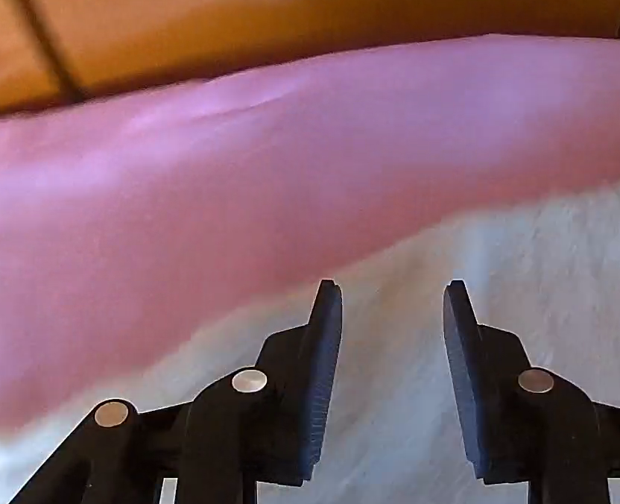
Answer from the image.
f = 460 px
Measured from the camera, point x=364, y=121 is 20.8 centimeters away.
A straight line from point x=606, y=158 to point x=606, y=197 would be 2.3 centimeters long.
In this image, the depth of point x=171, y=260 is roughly 20.0 centimeters.
